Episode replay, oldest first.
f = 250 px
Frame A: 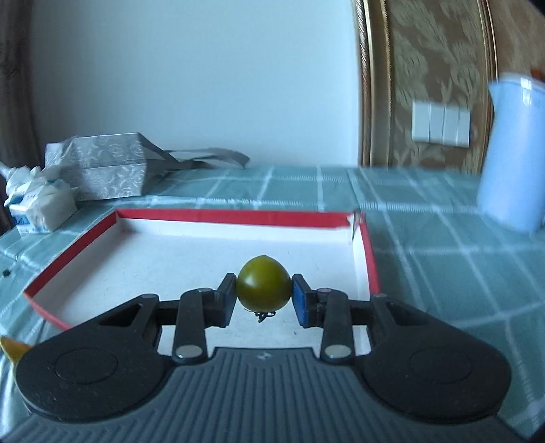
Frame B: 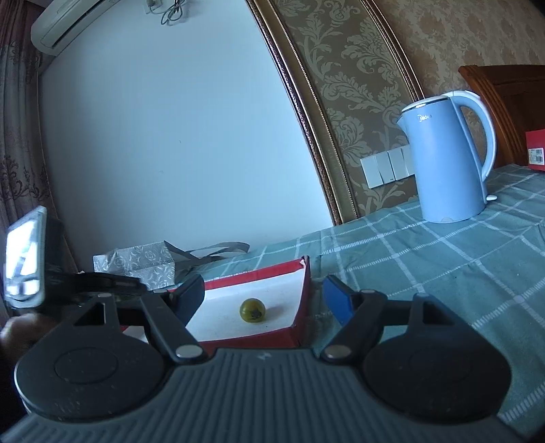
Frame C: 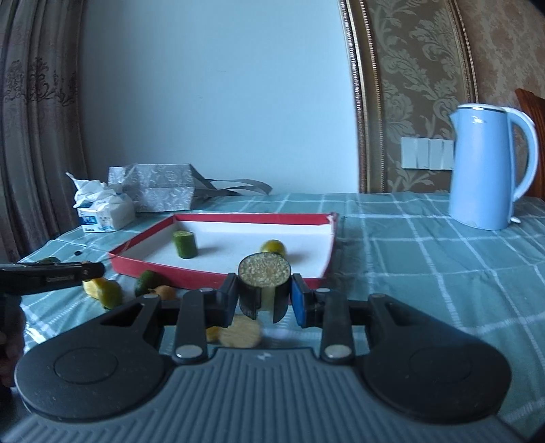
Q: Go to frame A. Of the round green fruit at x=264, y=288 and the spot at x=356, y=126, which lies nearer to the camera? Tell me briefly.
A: Pretty sure it's the round green fruit at x=264, y=288.
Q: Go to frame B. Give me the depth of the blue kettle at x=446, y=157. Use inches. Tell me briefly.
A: Roughly 14.3 in from the viewpoint.
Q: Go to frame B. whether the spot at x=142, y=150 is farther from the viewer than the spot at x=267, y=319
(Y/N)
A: Y
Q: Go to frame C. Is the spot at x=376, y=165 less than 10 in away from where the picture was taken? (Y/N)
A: N
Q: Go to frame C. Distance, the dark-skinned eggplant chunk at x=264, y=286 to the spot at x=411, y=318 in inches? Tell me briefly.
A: Around 2.8 in, point to point.
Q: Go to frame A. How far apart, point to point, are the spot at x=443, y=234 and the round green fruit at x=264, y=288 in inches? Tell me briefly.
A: Just about 10.5 in.
